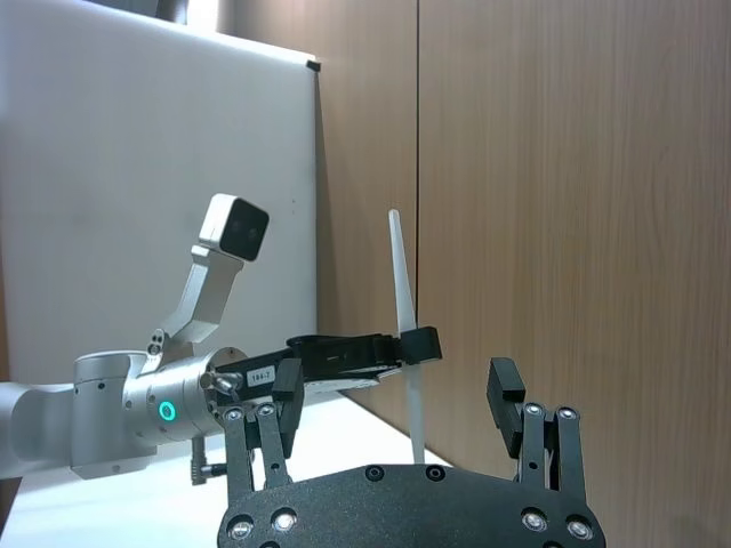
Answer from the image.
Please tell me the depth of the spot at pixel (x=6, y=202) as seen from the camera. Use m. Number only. 0.660
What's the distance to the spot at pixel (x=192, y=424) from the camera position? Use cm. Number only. 29.0
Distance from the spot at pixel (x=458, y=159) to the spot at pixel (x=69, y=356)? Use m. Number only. 0.680
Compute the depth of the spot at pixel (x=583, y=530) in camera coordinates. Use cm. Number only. 10.7
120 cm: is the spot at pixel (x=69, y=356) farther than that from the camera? nope
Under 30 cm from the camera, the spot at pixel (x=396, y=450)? nope
